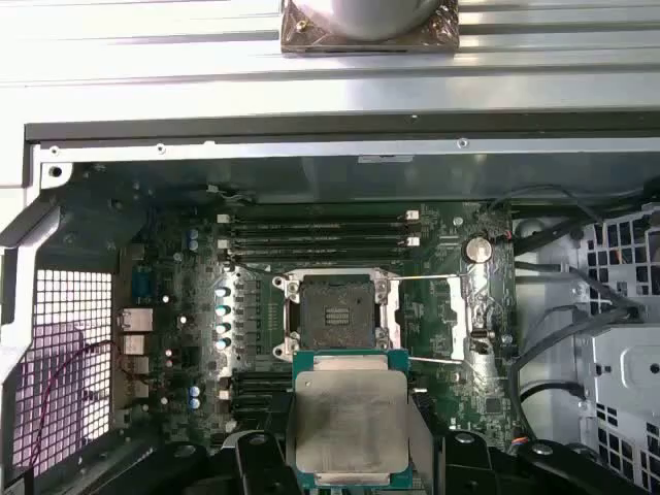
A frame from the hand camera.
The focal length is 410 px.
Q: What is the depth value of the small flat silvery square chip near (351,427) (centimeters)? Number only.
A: 16
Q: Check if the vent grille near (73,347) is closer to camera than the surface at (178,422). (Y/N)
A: Y
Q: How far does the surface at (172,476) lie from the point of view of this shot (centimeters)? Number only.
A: 9
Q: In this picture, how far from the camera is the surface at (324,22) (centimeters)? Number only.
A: 35
